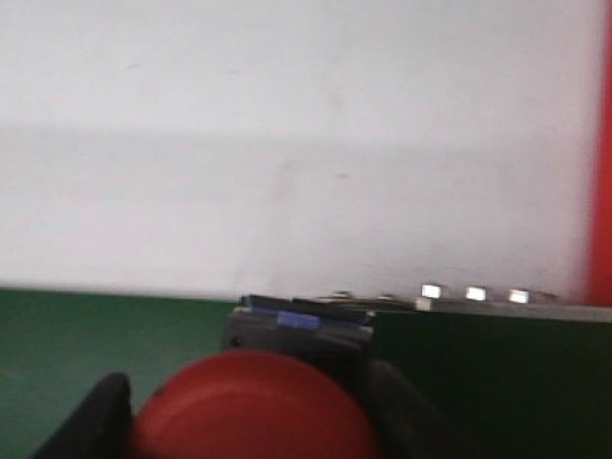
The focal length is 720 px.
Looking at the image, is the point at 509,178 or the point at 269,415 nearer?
the point at 269,415

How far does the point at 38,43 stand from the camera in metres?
0.317

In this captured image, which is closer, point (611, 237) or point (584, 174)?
point (611, 237)

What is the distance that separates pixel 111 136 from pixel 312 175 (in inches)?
3.56

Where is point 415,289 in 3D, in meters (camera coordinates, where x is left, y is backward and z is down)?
(-0.045, -0.304, 0.025)

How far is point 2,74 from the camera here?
0.315m

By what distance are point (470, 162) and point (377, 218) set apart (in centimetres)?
4.5

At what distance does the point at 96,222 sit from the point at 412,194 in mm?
136

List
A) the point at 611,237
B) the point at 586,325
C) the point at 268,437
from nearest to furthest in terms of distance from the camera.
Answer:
1. the point at 268,437
2. the point at 586,325
3. the point at 611,237

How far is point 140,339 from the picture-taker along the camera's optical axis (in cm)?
23.2

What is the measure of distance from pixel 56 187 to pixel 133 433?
0.778ft

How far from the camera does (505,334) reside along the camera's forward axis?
9.06 inches

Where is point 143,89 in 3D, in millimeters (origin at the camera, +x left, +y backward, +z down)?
(72, -314, -62)

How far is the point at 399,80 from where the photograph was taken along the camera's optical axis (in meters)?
0.313

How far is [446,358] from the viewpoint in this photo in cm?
23.0

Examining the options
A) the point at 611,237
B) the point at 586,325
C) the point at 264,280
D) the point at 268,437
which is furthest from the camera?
the point at 264,280

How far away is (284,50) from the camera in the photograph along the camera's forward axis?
31.6cm

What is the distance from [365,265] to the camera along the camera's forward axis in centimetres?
30.5

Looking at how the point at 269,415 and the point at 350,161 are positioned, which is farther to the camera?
the point at 350,161

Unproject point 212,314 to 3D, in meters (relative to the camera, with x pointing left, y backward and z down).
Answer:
(0.030, -0.232, 0.028)

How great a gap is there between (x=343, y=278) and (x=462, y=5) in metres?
0.128

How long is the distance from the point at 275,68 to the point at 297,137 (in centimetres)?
3.2

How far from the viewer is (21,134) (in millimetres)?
312
